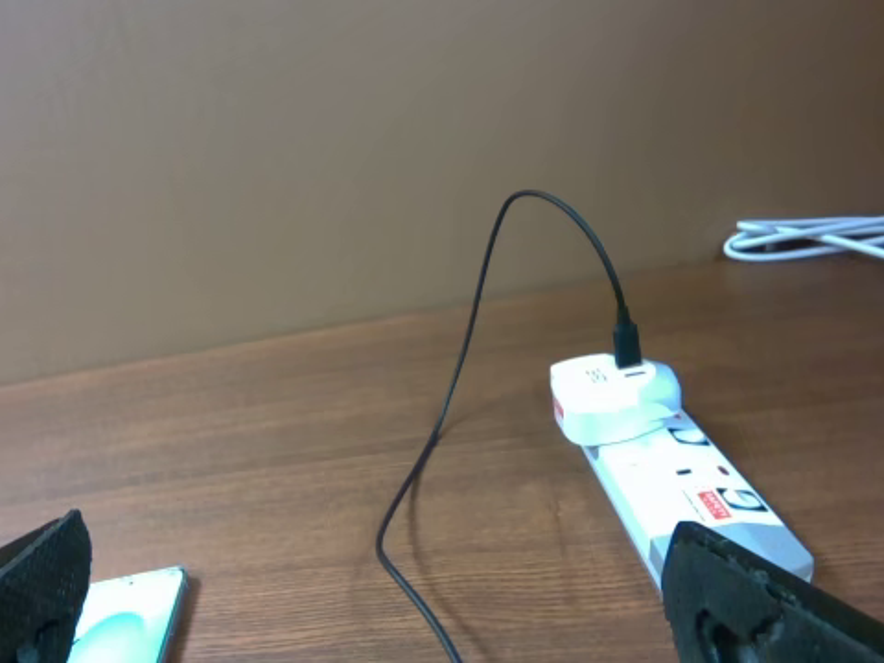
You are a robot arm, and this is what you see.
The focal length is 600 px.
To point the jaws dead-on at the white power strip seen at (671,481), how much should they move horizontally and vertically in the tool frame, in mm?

Right by 153 mm, down by 131 mm

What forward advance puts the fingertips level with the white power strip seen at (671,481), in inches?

Approximately 7.1 in

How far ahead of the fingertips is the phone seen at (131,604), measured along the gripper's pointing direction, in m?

Approximately 0.170 m

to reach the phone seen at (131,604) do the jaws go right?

No

